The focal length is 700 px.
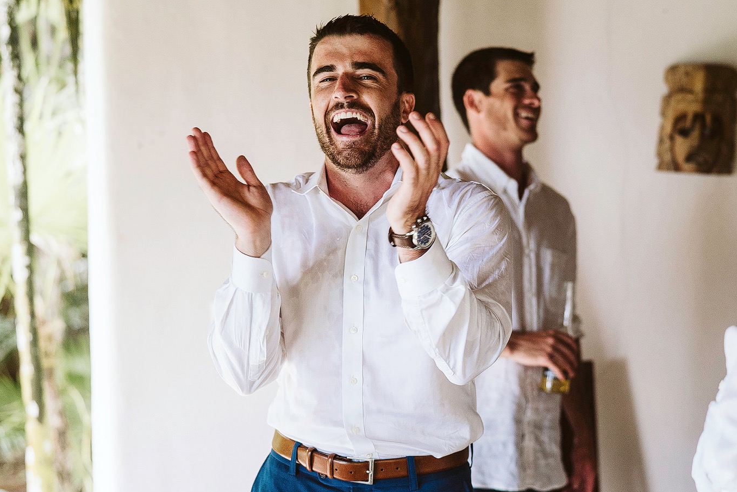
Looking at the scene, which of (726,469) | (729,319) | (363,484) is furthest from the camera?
(729,319)

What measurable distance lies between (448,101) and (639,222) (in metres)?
0.80

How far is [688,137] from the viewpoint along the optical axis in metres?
2.27

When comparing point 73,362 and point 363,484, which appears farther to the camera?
point 73,362

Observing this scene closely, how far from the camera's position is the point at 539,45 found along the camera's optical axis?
2.59 meters

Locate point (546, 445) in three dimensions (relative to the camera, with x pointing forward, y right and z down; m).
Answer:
(2.27, 0.58, 0.65)

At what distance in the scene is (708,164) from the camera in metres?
2.24

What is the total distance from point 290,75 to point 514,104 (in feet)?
2.59

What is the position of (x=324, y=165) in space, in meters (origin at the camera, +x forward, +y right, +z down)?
(1.74, -0.11, -0.20)

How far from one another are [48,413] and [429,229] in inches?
70.4

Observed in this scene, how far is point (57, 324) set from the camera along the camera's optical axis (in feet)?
8.21

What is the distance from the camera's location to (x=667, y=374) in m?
2.38

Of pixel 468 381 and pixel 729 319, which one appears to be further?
pixel 729 319

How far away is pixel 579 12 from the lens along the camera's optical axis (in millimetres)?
2531

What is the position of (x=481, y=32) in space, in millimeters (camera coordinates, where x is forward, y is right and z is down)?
(2554, 415, -780)

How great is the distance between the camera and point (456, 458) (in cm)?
157

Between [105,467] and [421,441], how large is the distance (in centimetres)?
129

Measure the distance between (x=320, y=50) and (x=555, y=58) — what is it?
1.22 meters

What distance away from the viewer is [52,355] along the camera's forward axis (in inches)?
98.2

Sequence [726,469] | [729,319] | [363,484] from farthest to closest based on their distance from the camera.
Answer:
[729,319] > [363,484] > [726,469]

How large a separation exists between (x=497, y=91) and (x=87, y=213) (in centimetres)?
148

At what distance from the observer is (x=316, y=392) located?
5.11ft
